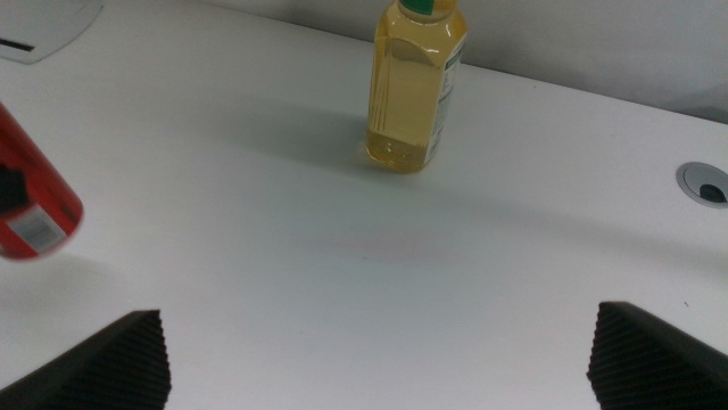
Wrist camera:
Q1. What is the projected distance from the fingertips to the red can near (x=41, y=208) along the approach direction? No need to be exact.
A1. 0.16 m

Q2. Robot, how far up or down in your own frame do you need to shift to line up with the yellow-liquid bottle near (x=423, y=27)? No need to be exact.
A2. 0.07 m up

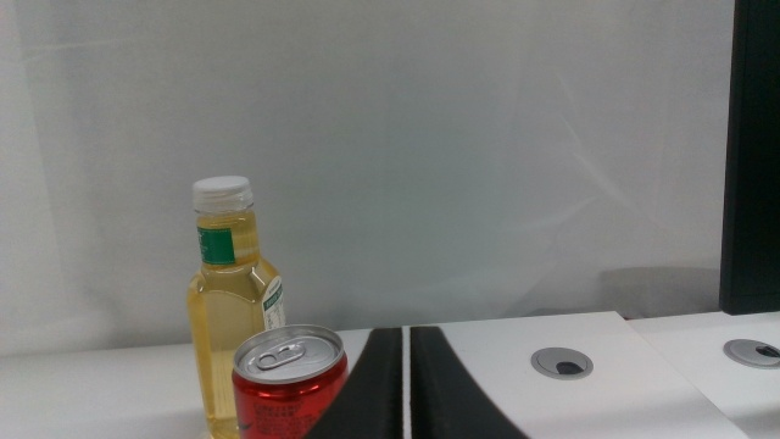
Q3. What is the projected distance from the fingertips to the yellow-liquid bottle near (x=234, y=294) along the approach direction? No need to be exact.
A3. 0.25 m

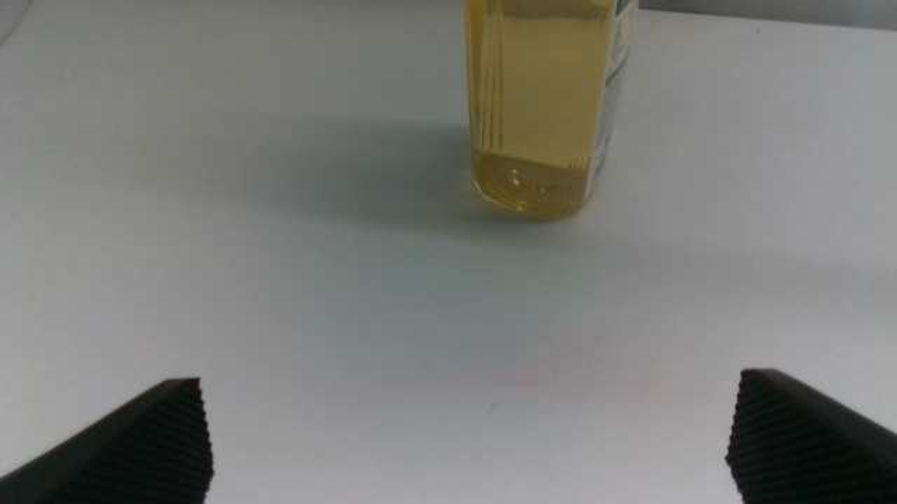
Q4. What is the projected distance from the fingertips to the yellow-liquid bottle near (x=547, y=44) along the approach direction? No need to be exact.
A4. 0.14 m

